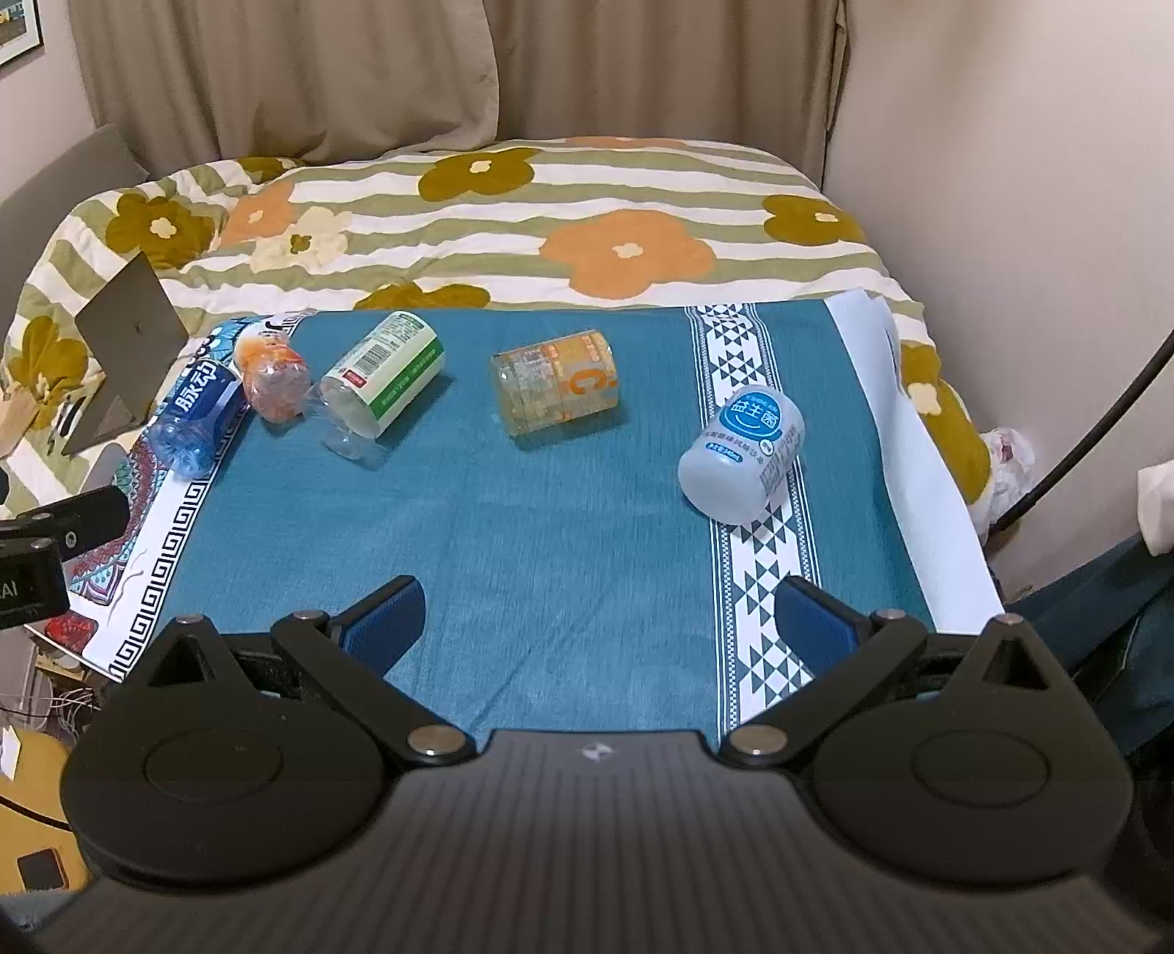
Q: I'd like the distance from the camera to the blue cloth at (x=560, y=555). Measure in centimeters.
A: 33.8 centimetres
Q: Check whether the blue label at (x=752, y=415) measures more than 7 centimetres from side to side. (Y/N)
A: N
